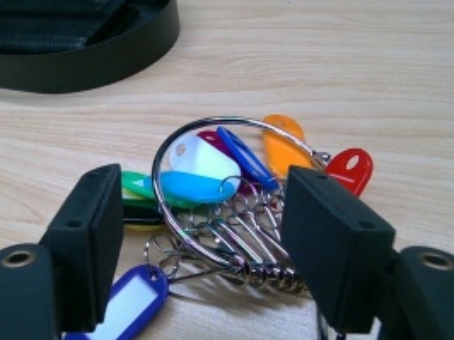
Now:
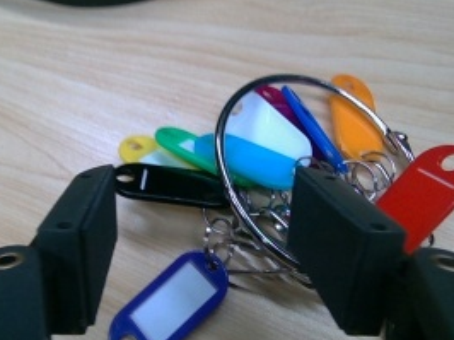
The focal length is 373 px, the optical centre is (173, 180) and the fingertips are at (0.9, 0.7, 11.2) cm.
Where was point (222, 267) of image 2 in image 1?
[163, 277]
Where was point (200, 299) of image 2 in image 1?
[141, 307]
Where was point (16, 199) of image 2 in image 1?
out of view
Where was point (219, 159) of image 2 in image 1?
[155, 183]
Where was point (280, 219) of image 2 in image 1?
[216, 232]
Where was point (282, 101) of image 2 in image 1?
[219, 140]
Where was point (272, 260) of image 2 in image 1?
[212, 268]
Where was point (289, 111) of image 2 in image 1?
[224, 146]
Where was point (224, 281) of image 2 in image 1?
[163, 288]
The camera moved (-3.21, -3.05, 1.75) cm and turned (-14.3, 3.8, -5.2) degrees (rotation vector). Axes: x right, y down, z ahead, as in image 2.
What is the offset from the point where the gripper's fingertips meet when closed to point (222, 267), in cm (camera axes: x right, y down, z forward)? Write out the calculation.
Same point in image 1: (163, 277)
Lens distortion: small
Without the rotation = (163, 277) rotated by (14.3, -3.8, 5.2) degrees = (134, 180)
Disparity in x = 134 − 222 = -88 px
Pixels from centre = 134 − 173 = -39 px
Depth = (focal length × move right − pixels from centre × move ahead) / disparity = (373 × (-3.21) − (-39) × 1.75) / (-88) = (-1197.33 − (-68.25)) / (-88) = -1129.08 / (-88) = 12.8 cm
Right of the camera = (x − centre x) × depth / focal length = (222 − 173) × 12.8 / 373 = 1.7 cm
Down from the camera = (y − centre y) × depth / focal length = (267 − 180) × 12.8 / 373 = 3.0 cm
From the fingertips = (right, down, depth) − fingertips = (1.7, 3.0, 12.8) − (0.9, 0.7, 11.2) = (0.8, 2.3, 1.6) cm
Between the fingers? no
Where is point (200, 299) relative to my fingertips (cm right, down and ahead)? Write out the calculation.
Same point in image 1: (141, 307)
Lens distortion: small
Without the rotation = (141, 307) rotated by (14.3, -3.8, 5.2) degrees = (111, 206)
Disparity in y = 206 − 299 = -93 px
Pixels from centre = 206 − 180 = 26 px
Depth = (focal length × move down − pixels from centre × move ahead) / disparity = (373 × (-3.05) − 26 × 1.75) / (-93) = (-1137.65 − 45.5) / (-93) = -1183.15 / (-93) = 12.7 cm
Right of the camera = (x − centre x) × depth / focal length = (200 − 173) × 12.7 / 373 = 0.9 cm
Down from the camera = (y − centre y) × depth / focal length = (299 − 180) × 12.7 / 373 = 4.1 cm
From the fingertips = (right, down, depth) − fingertips = (0.9, 4.1, 12.7) − (0.9, 0.7, 11.2) = (0.0, 3.4, 1.5) cm
Between the fingers? no
